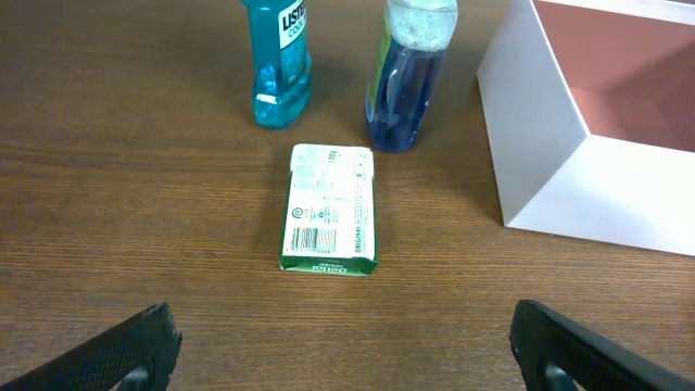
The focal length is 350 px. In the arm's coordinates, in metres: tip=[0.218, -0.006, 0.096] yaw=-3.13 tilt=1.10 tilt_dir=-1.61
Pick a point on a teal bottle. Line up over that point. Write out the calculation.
Teal bottle: pixel (276, 15)
Going straight down, the gripper lands at: (325, 387)
Offset right in the picture ≈ -0.044 m
Offset up in the picture ≈ 0.189 m
Picture right, in the arm's axes = (cos(yaw), sin(yaw)) = (cos(-3.13), sin(-3.13)) = (-1.000, -0.012)
Picture up, in the arm's axes = (-sin(yaw), cos(yaw)) = (0.012, -1.000)
Move = offset right · picture right + offset up · picture up = -0.044 · (-1.000, -0.012) + 0.189 · (0.012, -1.000) = (0.046, -0.188) m
New position = tip + move = (0.218, -0.006) + (0.046, -0.188) = (0.264, -0.194) m
Distance to move = √(0.046² + (-0.188)²) = 0.194 m
Lined up before moving (within 0.02 m)? 0.194 ≥ 0.02, so no
